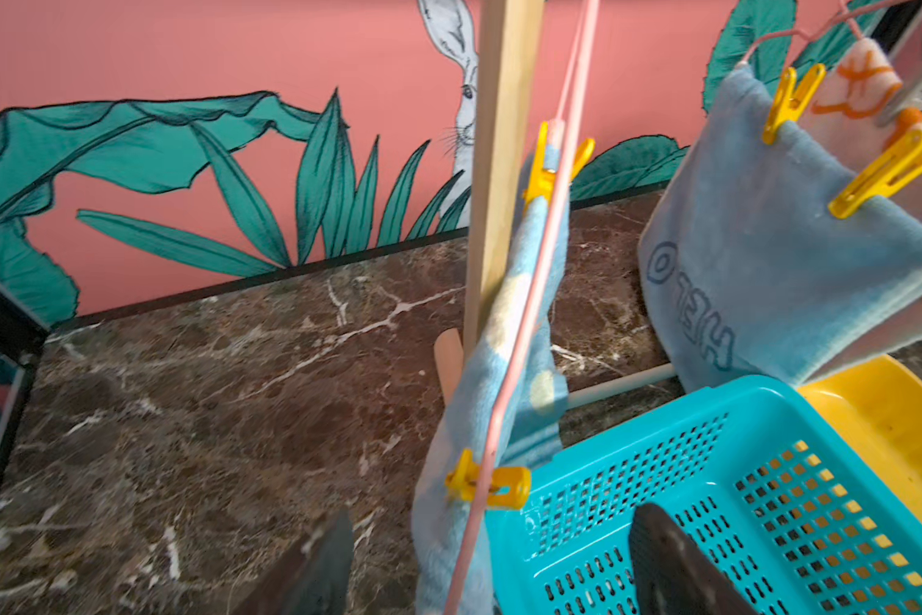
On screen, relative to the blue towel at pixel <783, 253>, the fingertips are lower.
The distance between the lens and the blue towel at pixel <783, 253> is 30 cm.
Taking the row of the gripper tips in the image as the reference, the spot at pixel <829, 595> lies below it.
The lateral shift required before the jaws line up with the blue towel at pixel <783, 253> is 22 cm to the right.
